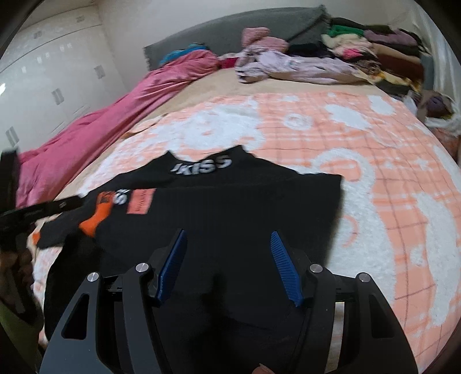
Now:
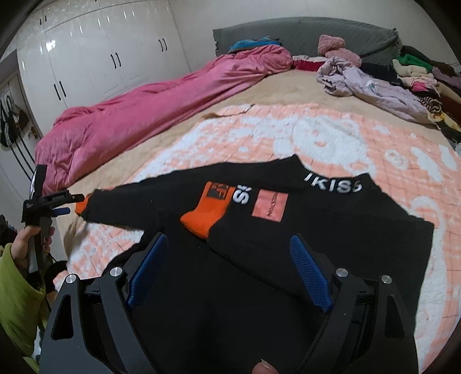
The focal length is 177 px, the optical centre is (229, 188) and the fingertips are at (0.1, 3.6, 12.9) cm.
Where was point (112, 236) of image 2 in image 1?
[53, 255]
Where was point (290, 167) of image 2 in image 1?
[162, 163]
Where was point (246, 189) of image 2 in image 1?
[125, 191]
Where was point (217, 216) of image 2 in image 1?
[101, 218]
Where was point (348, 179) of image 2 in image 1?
[210, 158]
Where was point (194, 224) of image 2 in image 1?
[88, 228]
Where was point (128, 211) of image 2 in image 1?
[61, 231]
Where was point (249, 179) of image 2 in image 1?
[130, 182]
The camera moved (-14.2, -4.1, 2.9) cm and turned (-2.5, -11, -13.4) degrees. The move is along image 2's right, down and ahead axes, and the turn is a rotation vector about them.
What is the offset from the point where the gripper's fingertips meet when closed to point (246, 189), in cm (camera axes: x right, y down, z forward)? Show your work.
Match in image 1: (125, 191)
Lens distortion: too large to triangulate
Depth by eye ≈ 25.7 cm
Right of the camera = (x - centre x) · depth / focal length = (246 - 229) · 25.7 / 177 = 2.5 cm
Down from the camera = (y - centre y) · depth / focal length = (189 - 188) · 25.7 / 177 = 0.1 cm
Offset = (right, down, depth) - fingertips = (2.5, 0.1, 25.7) - (0.1, 3.6, 12.9) = (2.4, -3.5, 12.8) cm
If I closed now, would that point be between the fingertips? no
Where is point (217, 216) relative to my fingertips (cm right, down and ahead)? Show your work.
Match in image 1: (101, 218)
Lens distortion: too large to triangulate
Depth by eye ≈ 23.2 cm
Right of the camera = (x - centre x) · depth / focal length = (217 - 229) · 23.2 / 177 = -1.6 cm
Down from the camera = (y - centre y) · depth / focal length = (216 - 188) · 23.2 / 177 = 3.7 cm
Offset = (right, down, depth) - fingertips = (-1.6, 3.7, 23.2) - (0.1, 3.6, 12.9) = (-1.7, 0.1, 10.3) cm
If I closed now, would that point be between the fingertips? no
